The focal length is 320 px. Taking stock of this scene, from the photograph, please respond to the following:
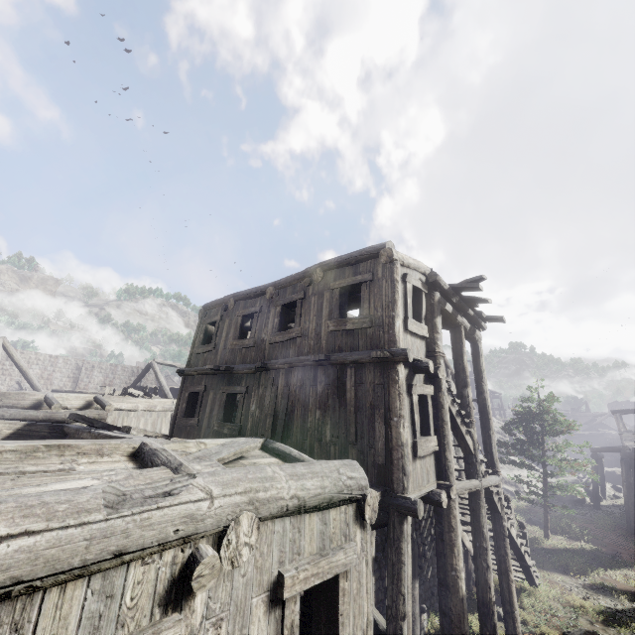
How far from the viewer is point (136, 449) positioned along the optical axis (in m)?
4.31

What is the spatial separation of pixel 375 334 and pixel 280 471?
4.57 metres

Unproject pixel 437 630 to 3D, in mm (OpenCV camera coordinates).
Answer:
(3721, 9744, 9883)

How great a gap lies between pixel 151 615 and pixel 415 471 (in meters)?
5.54

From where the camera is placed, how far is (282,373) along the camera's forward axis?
9094 mm

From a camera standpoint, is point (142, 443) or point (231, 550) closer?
point (231, 550)

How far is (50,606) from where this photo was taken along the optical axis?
194cm

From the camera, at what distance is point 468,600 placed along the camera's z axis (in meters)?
12.0

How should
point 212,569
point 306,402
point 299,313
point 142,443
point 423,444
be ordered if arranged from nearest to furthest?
point 212,569, point 142,443, point 423,444, point 306,402, point 299,313

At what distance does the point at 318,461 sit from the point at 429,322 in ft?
19.6

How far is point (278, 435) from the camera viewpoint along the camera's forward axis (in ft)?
27.2

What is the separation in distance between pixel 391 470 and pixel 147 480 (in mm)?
4566

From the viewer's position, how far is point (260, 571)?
304cm

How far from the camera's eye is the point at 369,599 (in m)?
4.18

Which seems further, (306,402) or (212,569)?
(306,402)

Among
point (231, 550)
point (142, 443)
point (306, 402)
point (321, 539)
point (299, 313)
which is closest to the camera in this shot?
point (231, 550)

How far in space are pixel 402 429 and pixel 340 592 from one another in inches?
128

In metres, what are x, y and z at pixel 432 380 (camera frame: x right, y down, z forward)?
(3.03, 1.67, 8.40)

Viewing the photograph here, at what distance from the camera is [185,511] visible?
2555 mm

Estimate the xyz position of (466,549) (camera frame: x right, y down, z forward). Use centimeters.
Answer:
(607, 942, 1291)

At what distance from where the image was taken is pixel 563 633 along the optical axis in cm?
1049

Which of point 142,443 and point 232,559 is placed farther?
point 142,443

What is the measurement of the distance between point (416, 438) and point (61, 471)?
20.0 feet
